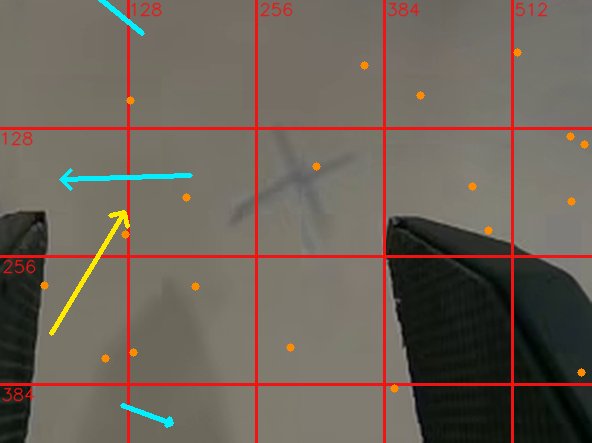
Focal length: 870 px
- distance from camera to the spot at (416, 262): 9.9 cm
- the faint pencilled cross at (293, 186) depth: 16.8 cm
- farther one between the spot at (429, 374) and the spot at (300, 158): the spot at (300, 158)
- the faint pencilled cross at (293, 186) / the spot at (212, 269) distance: 2.7 cm
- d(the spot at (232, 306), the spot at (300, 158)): 3.9 cm
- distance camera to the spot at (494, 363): 7.8 cm
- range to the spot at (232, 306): 14.7 cm
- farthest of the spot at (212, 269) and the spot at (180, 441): the spot at (212, 269)
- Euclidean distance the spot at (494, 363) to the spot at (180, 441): 6.4 cm
